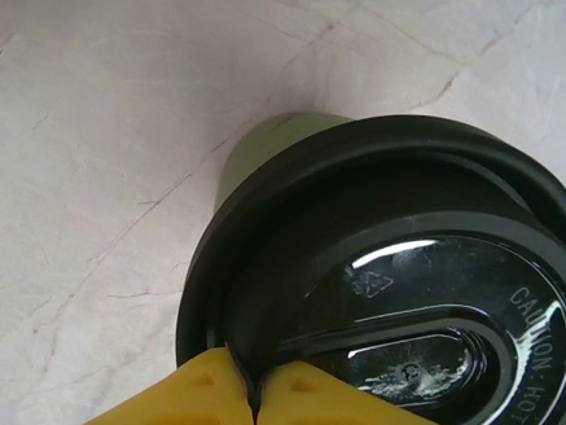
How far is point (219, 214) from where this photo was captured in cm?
9.5

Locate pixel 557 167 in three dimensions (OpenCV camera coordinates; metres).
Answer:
(0.119, -0.020, 0.226)

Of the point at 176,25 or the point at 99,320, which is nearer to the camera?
the point at 176,25

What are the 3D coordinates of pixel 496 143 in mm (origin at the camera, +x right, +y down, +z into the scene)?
(38, -13, 93)

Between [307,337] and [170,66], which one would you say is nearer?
[307,337]

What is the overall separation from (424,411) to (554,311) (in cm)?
3.1

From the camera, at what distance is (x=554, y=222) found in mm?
102

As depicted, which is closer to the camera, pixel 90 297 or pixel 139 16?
pixel 139 16

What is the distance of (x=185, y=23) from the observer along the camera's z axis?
0.609 ft

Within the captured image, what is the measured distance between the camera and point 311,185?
90 mm

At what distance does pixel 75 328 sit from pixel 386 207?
173 mm

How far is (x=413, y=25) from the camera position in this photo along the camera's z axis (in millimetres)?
199

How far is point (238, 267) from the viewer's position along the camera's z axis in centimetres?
9.3

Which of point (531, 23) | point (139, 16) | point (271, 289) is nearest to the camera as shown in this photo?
point (271, 289)

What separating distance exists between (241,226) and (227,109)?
11.6 cm

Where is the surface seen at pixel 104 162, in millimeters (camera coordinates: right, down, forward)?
(-70, -20, 195)

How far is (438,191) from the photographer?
86 millimetres

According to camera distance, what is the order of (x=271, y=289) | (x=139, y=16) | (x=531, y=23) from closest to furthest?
(x=271, y=289)
(x=139, y=16)
(x=531, y=23)

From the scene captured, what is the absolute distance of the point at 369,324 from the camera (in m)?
0.090

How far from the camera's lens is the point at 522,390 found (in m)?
0.101

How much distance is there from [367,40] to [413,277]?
0.444 ft

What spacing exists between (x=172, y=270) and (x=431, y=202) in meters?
0.149
